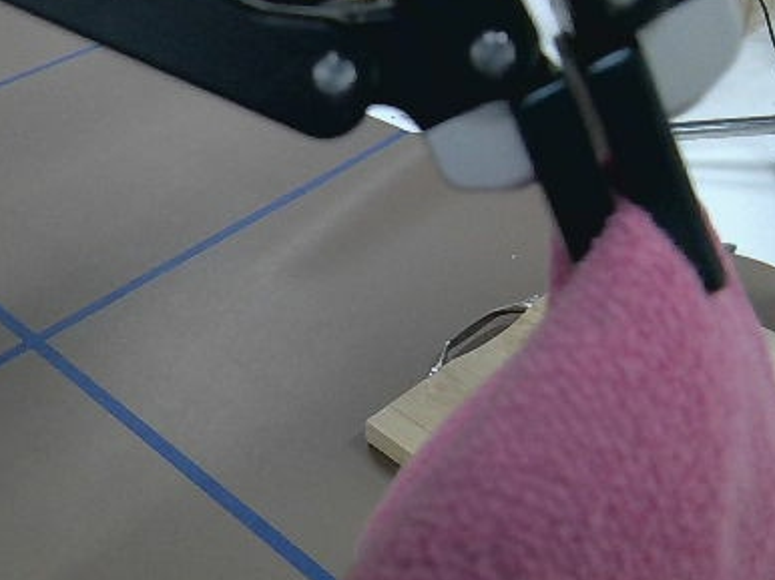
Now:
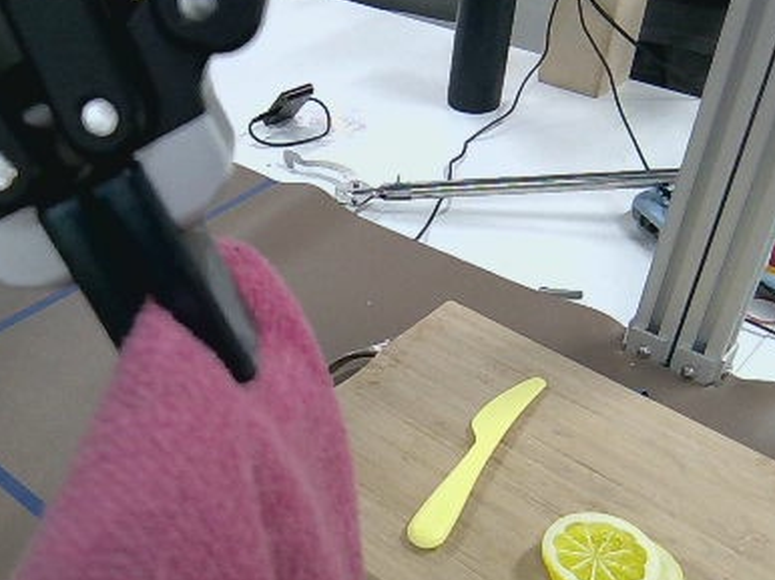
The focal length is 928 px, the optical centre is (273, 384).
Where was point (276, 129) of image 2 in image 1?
hidden
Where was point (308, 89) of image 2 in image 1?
hidden
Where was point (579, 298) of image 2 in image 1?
[732, 251]
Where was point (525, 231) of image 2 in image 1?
hidden
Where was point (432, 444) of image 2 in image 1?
hidden
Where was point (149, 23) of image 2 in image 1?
moved
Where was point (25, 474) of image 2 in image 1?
[168, 431]
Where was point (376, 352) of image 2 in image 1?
[524, 308]
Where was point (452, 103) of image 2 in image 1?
hidden
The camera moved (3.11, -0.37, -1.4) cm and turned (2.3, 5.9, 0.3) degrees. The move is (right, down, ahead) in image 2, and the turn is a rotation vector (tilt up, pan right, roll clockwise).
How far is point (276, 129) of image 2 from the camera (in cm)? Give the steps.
Match in image 1: hidden, so can't triangulate
Depth by eye ≈ 120.0 cm
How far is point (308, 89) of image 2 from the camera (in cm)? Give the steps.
Match in image 1: hidden, so can't triangulate
Depth by eye ≈ 120.5 cm
